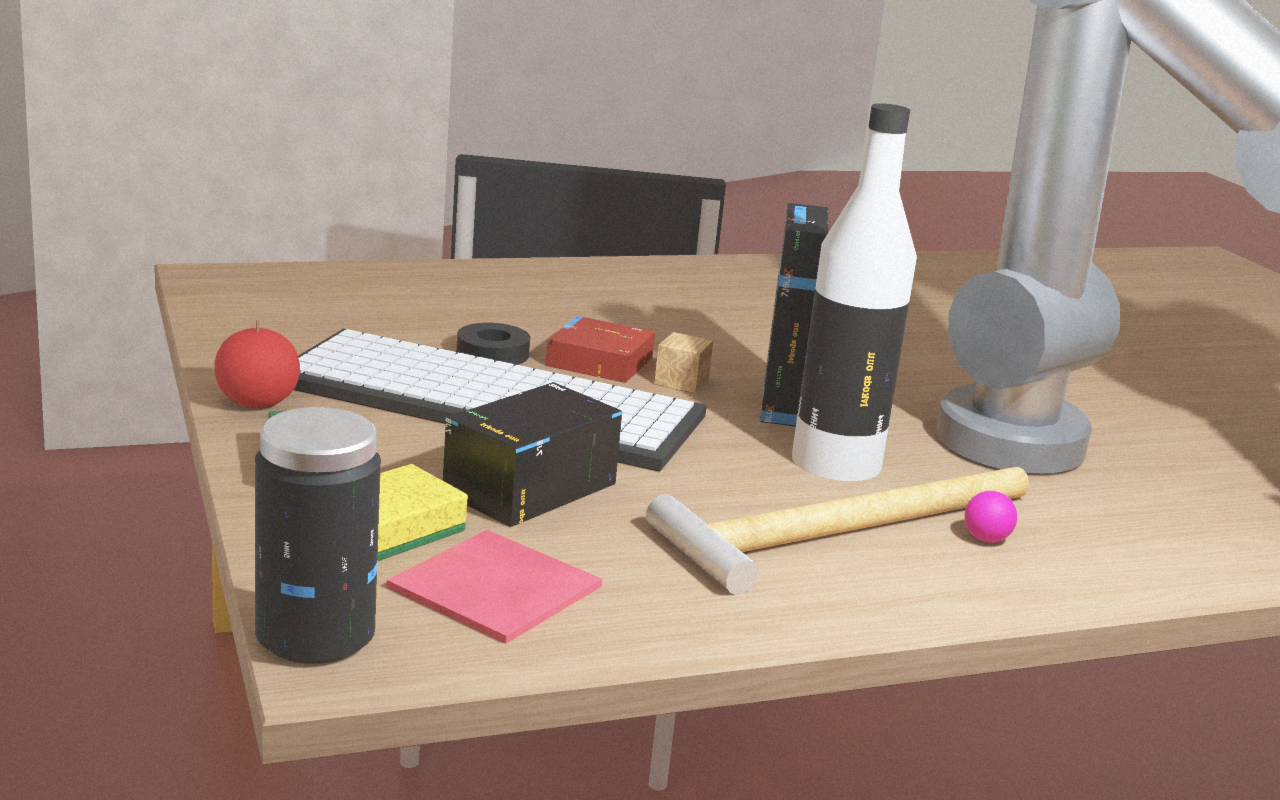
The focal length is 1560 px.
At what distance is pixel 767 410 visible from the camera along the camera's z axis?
1.38 m

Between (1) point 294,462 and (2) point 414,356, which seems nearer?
(1) point 294,462

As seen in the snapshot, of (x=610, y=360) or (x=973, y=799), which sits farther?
(x=973, y=799)

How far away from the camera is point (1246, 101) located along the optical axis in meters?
1.20

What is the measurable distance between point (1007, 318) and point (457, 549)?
0.51 metres

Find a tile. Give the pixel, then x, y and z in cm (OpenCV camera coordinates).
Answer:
(495,585), at (-9.8, 12.6, 105.9)

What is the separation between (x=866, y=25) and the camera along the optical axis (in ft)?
20.38

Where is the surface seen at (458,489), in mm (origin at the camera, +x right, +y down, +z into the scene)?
(-137, 68, 1181)

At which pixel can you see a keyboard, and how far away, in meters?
(479,382), 1.369 meters

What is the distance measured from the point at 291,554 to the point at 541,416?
30.3 cm

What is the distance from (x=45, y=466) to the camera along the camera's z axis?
3194mm

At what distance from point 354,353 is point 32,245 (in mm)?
3035

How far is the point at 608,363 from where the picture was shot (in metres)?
1.44

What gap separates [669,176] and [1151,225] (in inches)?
157.27

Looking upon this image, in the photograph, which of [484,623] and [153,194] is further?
[153,194]

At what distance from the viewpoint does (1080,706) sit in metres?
2.71

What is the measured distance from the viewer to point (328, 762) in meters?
2.36

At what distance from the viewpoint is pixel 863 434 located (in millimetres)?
1272

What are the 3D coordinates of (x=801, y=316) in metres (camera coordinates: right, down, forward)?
(0.139, -0.072, 1.345)
